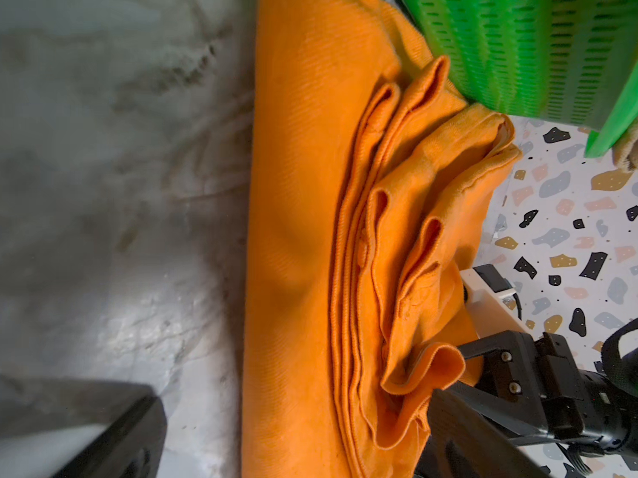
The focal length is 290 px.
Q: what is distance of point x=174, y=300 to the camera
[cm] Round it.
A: Roughly 9 cm.
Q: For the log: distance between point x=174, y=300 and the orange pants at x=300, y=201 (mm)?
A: They're about 49 mm apart.
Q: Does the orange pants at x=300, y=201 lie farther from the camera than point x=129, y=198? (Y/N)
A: Y
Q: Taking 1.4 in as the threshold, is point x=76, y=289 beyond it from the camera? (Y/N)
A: Y
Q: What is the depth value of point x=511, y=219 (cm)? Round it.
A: Roughly 67 cm.
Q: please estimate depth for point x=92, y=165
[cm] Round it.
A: 6 cm from the camera.
